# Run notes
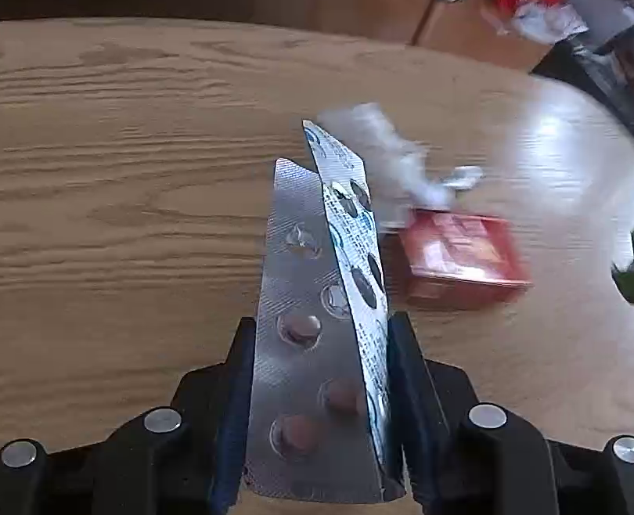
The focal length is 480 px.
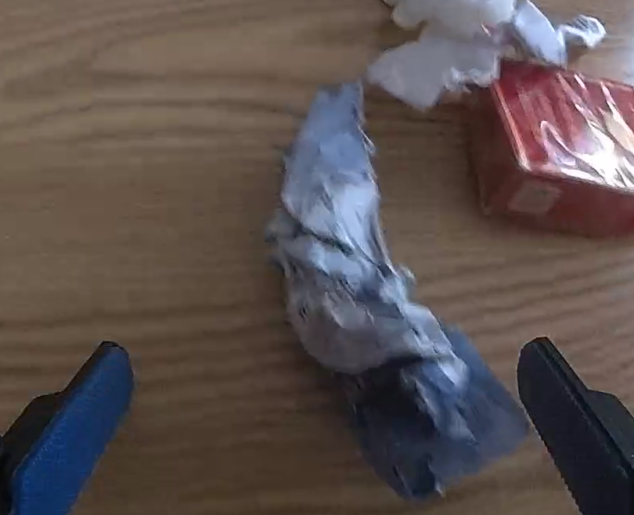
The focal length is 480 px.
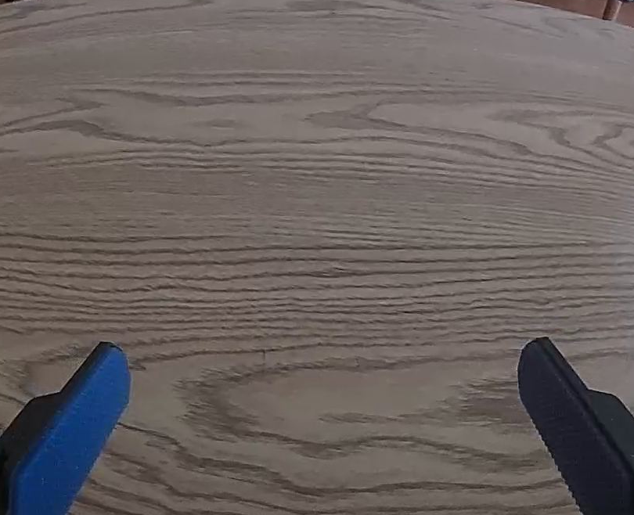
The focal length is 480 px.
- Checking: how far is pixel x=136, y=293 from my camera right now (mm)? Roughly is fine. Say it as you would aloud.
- two hundred nine millimetres
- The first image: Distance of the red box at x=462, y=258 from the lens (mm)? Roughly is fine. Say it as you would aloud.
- two hundred seventy-nine millimetres
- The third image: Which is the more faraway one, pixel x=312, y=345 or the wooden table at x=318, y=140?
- the wooden table at x=318, y=140
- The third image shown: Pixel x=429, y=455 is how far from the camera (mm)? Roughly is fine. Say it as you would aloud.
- one hundred seventy-seven millimetres
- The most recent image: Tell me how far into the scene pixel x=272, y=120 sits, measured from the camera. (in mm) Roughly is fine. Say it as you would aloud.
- two hundred seventy-eight millimetres
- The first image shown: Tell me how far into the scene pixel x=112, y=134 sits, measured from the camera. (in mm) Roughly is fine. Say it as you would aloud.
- two hundred seventy-eight millimetres
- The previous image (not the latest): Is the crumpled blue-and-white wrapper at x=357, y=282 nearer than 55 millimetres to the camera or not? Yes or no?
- no
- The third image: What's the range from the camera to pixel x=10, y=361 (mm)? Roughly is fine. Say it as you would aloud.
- one hundred eighty-four millimetres
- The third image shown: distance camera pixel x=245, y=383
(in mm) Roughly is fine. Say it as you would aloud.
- one hundred ninety millimetres
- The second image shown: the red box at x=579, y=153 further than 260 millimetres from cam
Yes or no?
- no
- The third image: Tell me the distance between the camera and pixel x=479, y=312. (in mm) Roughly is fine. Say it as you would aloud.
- two hundred thirteen millimetres
